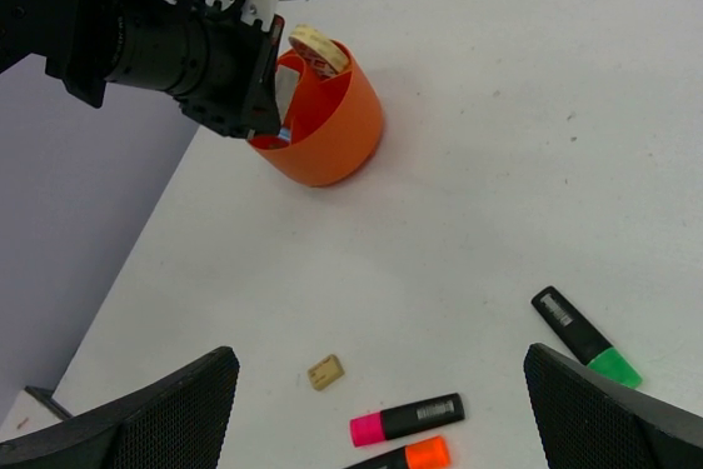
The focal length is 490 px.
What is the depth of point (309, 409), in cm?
49.2
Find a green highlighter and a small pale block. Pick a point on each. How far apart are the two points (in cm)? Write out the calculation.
Green highlighter: at (593, 350), depth: about 38.0 cm
Small pale block: at (327, 372), depth: about 48.6 cm
Offset across the image: about 22.2 cm
Depth offset = 48.6 - 38.0 = 10.6 cm
Total distance = sqrt(offset across the image^2 + depth offset^2) = sqrt(22.2^2 + 10.6^2) = 24.6 cm
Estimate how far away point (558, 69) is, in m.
0.511
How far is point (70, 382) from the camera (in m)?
0.677
